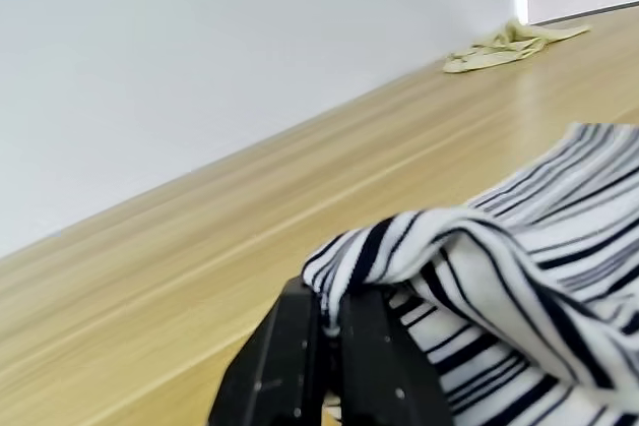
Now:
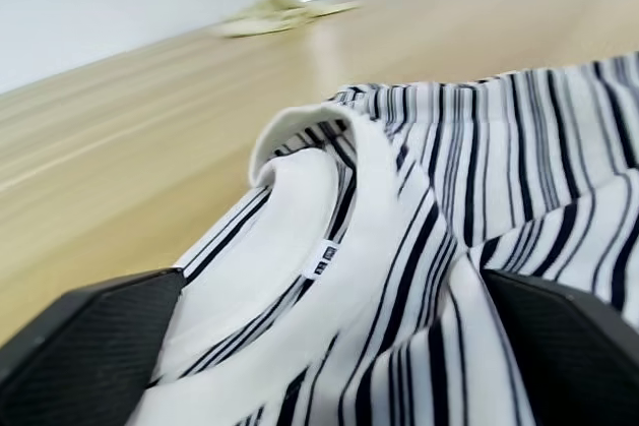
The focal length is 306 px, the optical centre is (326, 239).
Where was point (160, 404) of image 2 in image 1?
out of view
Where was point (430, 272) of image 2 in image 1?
out of view
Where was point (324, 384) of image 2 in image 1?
out of view
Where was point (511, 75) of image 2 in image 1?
out of view
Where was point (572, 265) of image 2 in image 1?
out of view
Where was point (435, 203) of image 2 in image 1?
out of view
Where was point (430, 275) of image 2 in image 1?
out of view
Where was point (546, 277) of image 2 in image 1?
out of view
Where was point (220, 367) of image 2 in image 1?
out of view
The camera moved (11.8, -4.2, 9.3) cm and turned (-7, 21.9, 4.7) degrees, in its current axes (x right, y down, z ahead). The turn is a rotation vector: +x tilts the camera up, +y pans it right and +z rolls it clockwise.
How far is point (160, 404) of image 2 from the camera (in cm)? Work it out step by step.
Same point in image 1: out of view, so can't triangulate
Depth ≈ 7.0 cm
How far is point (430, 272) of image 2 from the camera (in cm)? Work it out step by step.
Same point in image 1: out of view, so can't triangulate
Depth ≈ 9.8 cm
